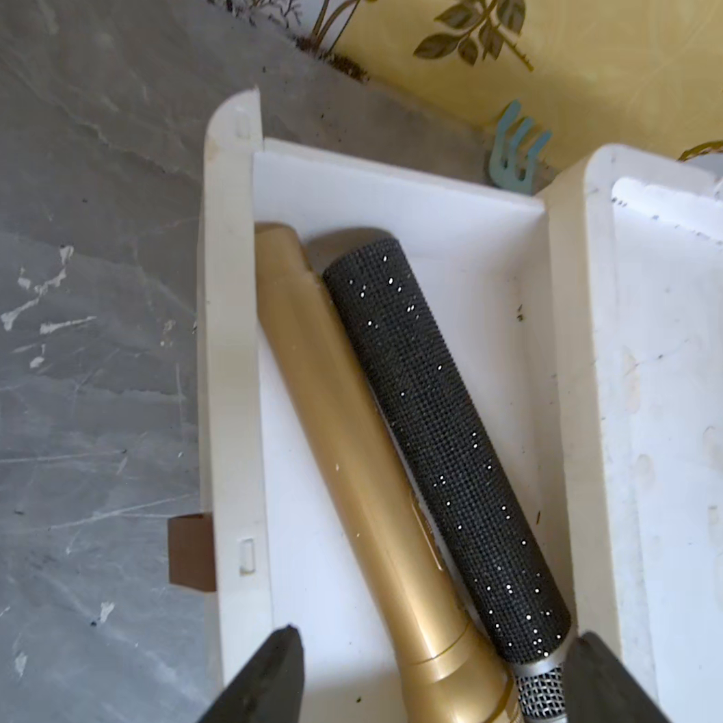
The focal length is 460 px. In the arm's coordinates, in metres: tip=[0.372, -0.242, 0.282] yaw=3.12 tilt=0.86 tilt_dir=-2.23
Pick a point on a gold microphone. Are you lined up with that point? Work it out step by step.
Gold microphone: at (370, 455)
Going straight down, the gripper lands at: (276, 578)
Gap right in the image ≈ 0.027 m
Gap up in the image ≈ 0.045 m
Image right, in the arm's axes = (cos(yaw), sin(yaw)) = (cos(3.12), sin(3.12)) = (-1.000, 0.022)
Image up, in the arm's axes = (-sin(yaw), cos(yaw)) = (-0.022, -1.000)
Move = gap right · image right + gap up · image up = 0.027 · (-1.000, 0.022) + 0.045 · (-0.022, -1.000) = (-0.028, -0.044) m
New position = tip + move = (0.372, -0.242) + (-0.028, -0.044) = (0.344, -0.286) m
Distance to move = √((-0.028)² + (-0.044)²) = 0.052 m
Lined up (within 0.02 m)? 0.052 ≥ 0.02, so no
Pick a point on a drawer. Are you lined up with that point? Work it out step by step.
Drawer: at (229, 356)
Going straight down, the gripper lands at: (276, 578)
Gap right in the image ≈ -0.032 m
Gap up in the image ≈ 0.067 m
Image right, in the arm's axes = (cos(yaw), sin(yaw)) = (cos(3.12), sin(3.12)) = (-1.000, 0.022)
Image up, in the arm's axes = (-sin(yaw), cos(yaw)) = (-0.022, -1.000)
Move = gap right · image right + gap up · image up = -0.032 · (-1.000, 0.022) + 0.067 · (-0.022, -1.000) = (0.031, -0.068) m
New position = tip + move = (0.372, -0.242) + (0.031, -0.068) = (0.403, -0.310) m
Distance to move = √(0.031² + (-0.068)²) = 0.075 m
Lined up (within 0.02 m)? 0.075 ≥ 0.02, so no
